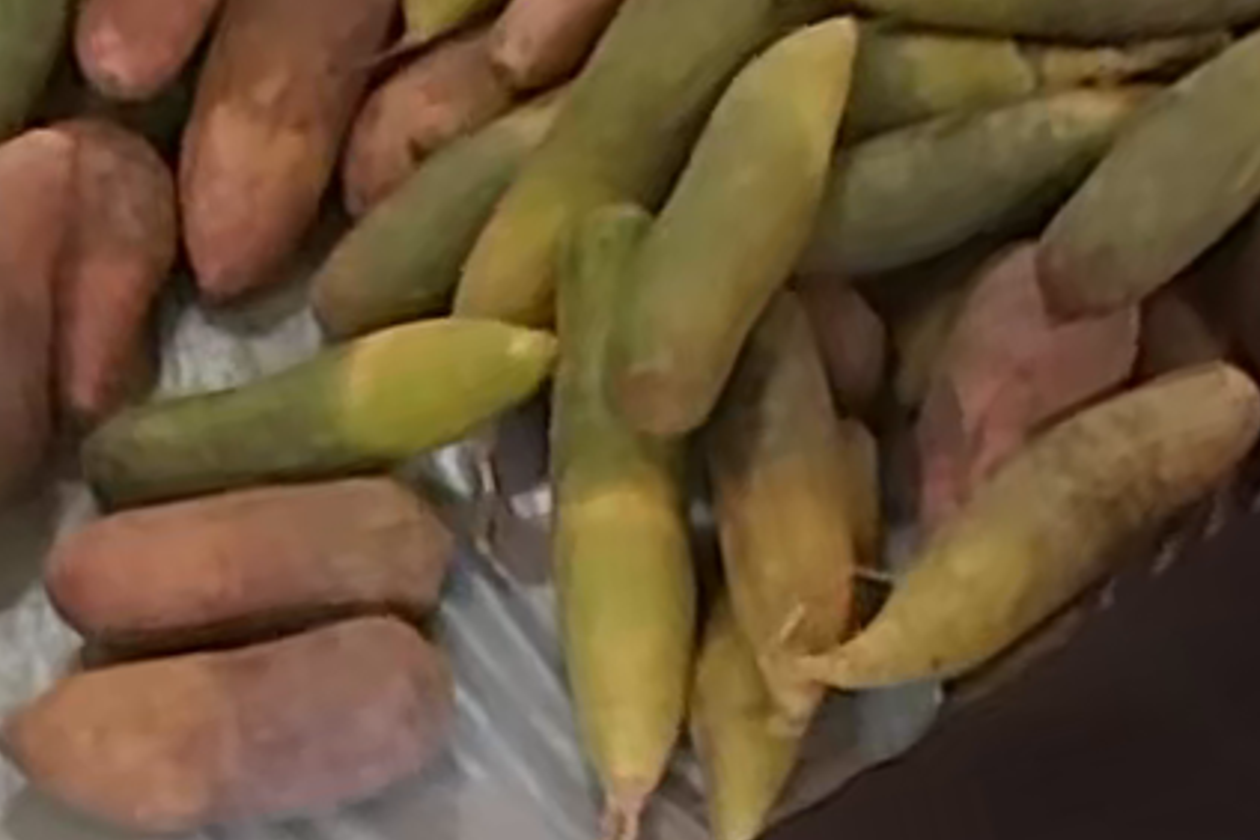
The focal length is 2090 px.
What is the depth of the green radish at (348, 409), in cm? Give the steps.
Endpoints: (92, 490), (556, 350)
True size: about 19.2 cm
Size in the image = sqrt((556 - 92)^2 + (490 - 350)^2) = 485 px
Depth = focal length * true size / size in the image = 2090 * 19.2 / 485 = 82.7 cm
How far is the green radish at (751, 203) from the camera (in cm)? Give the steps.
Endpoints: (852, 18), (628, 422)
True size: about 17.2 cm
Size in the image = sqrt((852 - 628)^2 + (422 - 18)^2) = 462 px
Depth = focal length * true size / size in the image = 2090 * 17.2 / 462 = 77.8 cm
